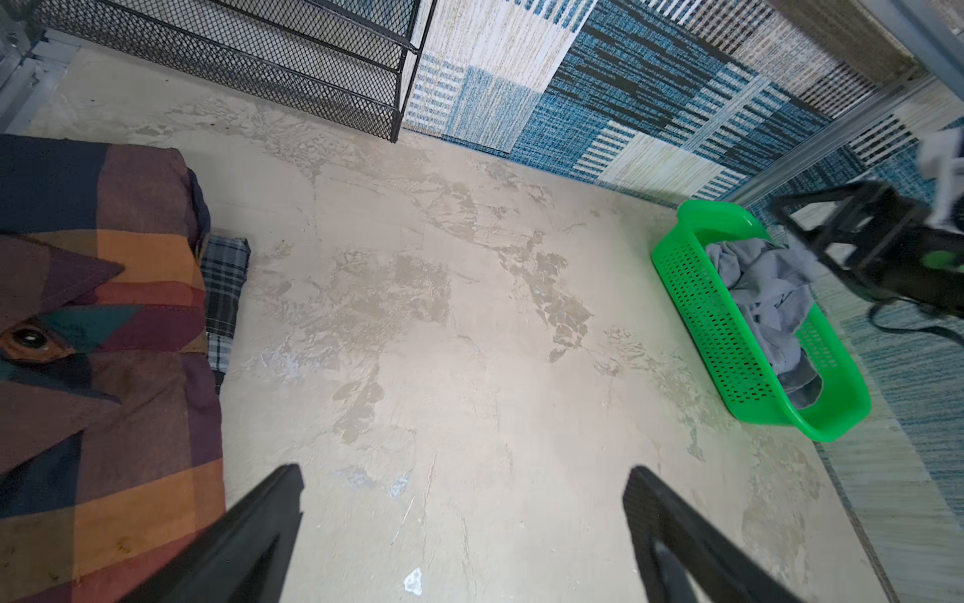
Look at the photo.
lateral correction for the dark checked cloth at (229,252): left
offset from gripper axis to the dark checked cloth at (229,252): left: 212 mm, then down: 22 mm
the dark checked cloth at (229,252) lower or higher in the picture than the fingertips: higher
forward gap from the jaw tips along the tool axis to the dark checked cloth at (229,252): 235 mm
